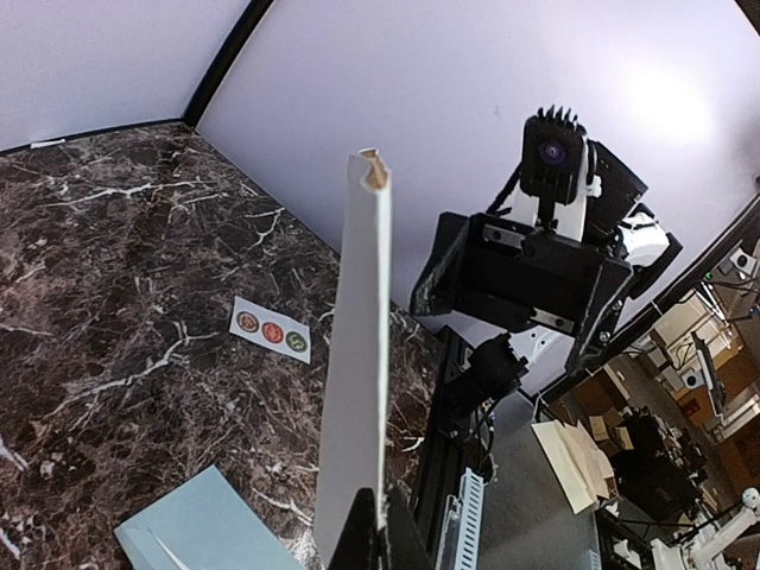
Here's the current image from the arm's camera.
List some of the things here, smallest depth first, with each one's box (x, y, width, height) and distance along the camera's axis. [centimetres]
1. light blue paper: [115, 467, 188, 103]; 29.0 cm
2. white card: [229, 297, 82, 66]; 51.6 cm
3. computer monitor: [691, 331, 35, 89]; 53.6 cm
4. cardboard box: [532, 420, 87, 94]; 75.8 cm

